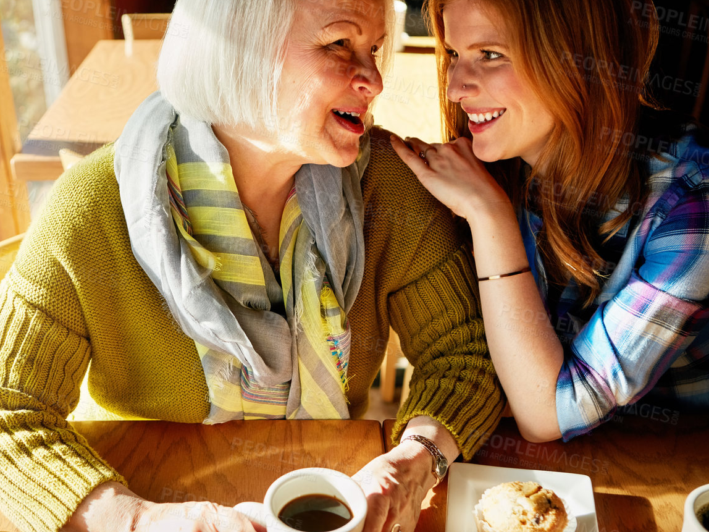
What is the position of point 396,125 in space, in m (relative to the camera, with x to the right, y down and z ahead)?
(0.13, -0.44, 2.53)

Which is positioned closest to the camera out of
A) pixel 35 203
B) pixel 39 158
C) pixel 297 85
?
pixel 297 85

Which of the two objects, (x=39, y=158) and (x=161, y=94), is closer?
(x=161, y=94)

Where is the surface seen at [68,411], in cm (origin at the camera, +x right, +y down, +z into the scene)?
(-47, 24, 129)

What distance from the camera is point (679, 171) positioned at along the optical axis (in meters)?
1.35

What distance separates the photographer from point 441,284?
1.46 metres

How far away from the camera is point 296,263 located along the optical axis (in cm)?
144

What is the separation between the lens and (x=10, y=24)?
313 cm

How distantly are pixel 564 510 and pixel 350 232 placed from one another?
596mm

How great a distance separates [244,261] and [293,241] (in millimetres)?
110

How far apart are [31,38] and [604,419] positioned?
3.00 meters

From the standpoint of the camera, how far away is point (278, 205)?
4.90 feet

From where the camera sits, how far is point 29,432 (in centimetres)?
116

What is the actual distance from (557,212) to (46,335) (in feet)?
2.92

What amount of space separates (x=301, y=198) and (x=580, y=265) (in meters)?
0.50

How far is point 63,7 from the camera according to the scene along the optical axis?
11.8 ft

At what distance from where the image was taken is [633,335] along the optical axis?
1302mm

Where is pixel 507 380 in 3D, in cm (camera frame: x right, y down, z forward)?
(25, 19, 134)

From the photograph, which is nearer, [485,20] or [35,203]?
[485,20]

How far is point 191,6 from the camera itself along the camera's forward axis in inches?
49.7

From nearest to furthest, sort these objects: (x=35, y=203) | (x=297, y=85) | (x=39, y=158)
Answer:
(x=297, y=85)
(x=39, y=158)
(x=35, y=203)

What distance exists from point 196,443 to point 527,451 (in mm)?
526

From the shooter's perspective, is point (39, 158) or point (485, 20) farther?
point (39, 158)
